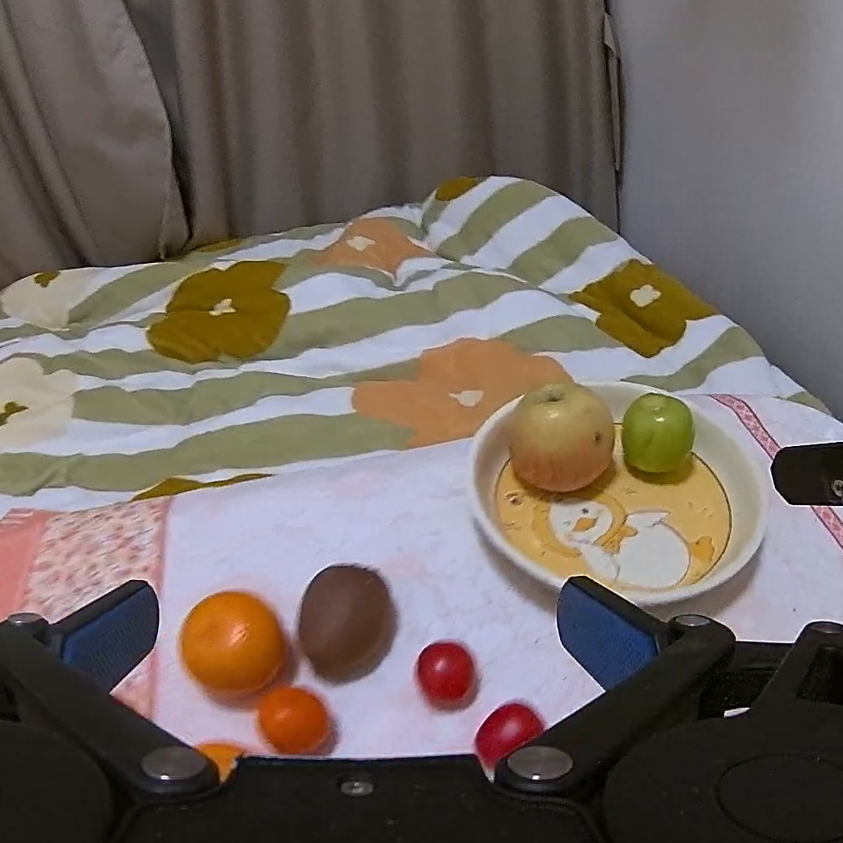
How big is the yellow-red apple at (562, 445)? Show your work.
Real span ≈ 7.1 cm
Edge pixels: (553, 384), (570, 493)
Span in pixels = √((570 − 553)² + (493 − 384)²) = 110 px
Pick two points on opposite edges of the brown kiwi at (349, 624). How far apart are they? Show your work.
Real span ≈ 5.4 cm
Edge pixels: (297, 624), (396, 624)
Span in pixels = 396 − 297 = 99 px
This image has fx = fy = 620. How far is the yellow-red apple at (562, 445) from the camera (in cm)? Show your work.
Distance from the camera = focal length × real span / span in pixels = 620 × 7.1 / 110 = 40.0 cm
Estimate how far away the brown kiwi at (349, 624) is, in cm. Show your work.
Distance from the camera = focal length × real span / span in pixels = 620 × 5.4 / 99 = 33.8 cm
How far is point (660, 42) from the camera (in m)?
0.98
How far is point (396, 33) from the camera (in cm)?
114.5
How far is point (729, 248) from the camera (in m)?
1.03
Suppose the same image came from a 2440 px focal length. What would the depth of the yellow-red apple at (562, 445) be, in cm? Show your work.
Distance from the camera = focal length × real span / span in pixels = 2440 × 7.1 / 110 = 157.5 cm
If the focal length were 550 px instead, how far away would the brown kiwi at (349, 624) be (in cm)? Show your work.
Distance from the camera = focal length × real span / span in pixels = 550 × 5.4 / 99 = 30.0 cm
